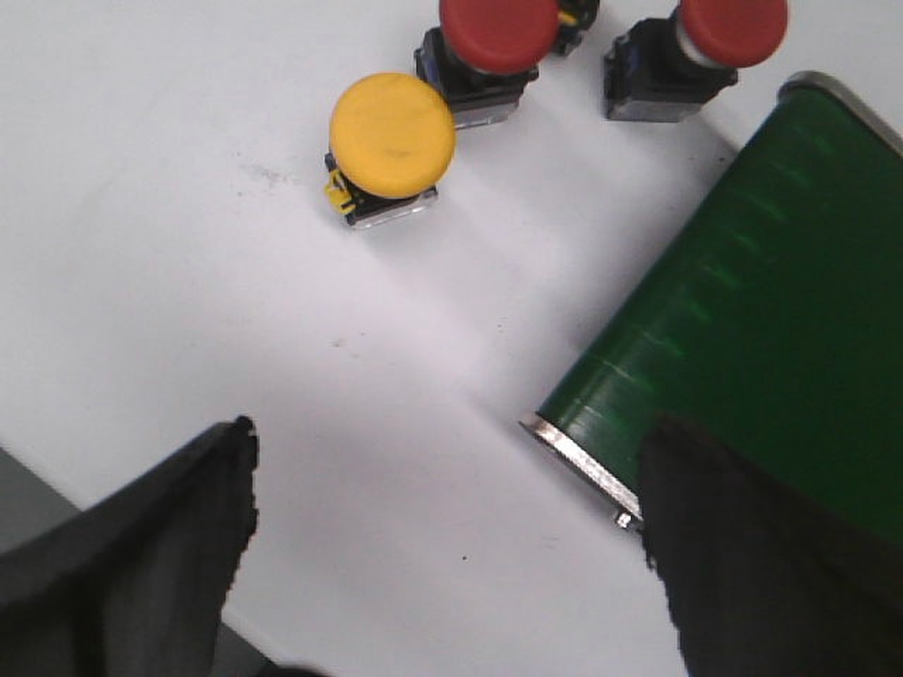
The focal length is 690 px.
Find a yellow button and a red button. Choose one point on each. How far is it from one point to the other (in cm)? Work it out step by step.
Yellow button: at (392, 126), depth ≈ 20.9 cm
Red button: at (500, 35), depth ≈ 21.7 cm
Gap in the image plane ≈ 4.4 cm
Depth gap = 21.7 − 20.9 = 0.8 cm
Total distance = √(gap in the image plane² + depth gap²) = √(4.4² + 0.8²) = 4.5 cm
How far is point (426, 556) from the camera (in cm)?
27.5
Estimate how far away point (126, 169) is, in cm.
26.8
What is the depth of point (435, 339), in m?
0.28
